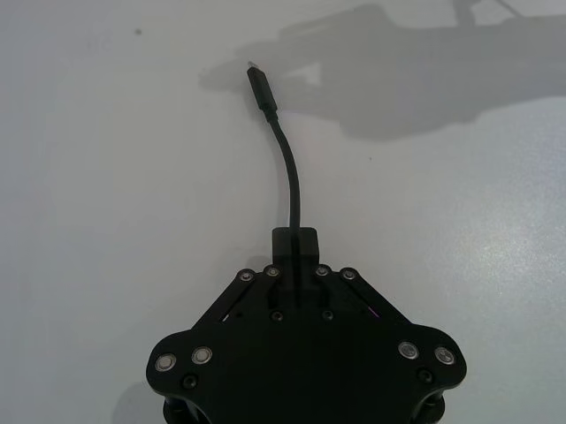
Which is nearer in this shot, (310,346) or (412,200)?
(310,346)

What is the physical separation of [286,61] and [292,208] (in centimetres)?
11.4

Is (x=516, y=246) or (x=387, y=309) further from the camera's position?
(x=516, y=246)

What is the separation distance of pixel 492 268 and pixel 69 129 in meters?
0.276

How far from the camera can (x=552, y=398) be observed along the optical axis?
15.1cm

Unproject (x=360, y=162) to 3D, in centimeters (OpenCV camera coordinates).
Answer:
(4.6, -2.9, 20.3)

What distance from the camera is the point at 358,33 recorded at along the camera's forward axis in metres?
0.238

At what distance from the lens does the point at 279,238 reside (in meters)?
0.167

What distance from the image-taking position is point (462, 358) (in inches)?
4.02

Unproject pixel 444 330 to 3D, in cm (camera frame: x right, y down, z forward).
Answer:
(7.8, 5.6, 16.6)

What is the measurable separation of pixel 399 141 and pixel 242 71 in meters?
0.116

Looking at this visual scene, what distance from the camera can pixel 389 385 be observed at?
93 millimetres

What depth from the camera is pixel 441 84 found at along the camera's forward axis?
21.5cm

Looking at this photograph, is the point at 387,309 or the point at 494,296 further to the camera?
the point at 494,296

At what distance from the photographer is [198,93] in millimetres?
238

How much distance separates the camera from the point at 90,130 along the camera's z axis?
23.8cm

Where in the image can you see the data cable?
[292,181]

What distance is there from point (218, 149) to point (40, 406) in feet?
0.551

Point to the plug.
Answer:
[263, 88]
